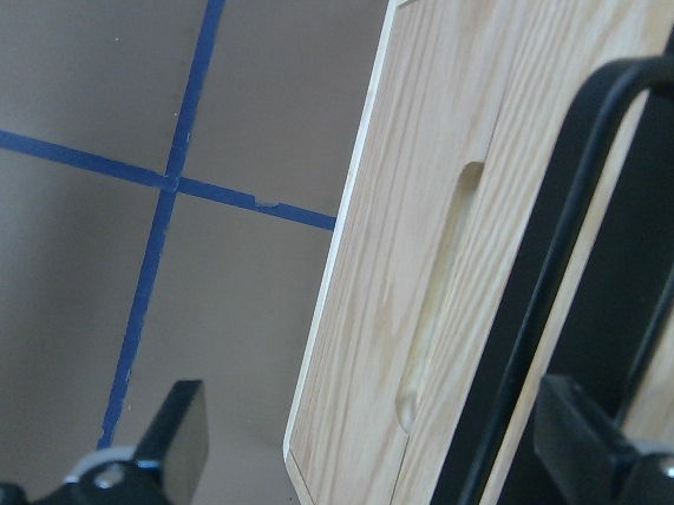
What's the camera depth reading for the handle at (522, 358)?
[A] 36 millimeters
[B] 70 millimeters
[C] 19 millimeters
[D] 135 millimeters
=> [D] 135 millimeters
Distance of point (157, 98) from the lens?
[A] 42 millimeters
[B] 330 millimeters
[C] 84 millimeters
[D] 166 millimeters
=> [B] 330 millimeters
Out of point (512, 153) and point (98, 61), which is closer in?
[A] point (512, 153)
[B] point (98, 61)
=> [A] point (512, 153)
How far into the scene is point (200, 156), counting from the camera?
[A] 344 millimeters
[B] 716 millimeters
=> [A] 344 millimeters
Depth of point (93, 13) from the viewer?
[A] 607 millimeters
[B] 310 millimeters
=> [B] 310 millimeters
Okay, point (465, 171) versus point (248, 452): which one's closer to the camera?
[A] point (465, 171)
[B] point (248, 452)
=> [A] point (465, 171)
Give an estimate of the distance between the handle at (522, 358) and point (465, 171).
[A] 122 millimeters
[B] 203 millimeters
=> [A] 122 millimeters
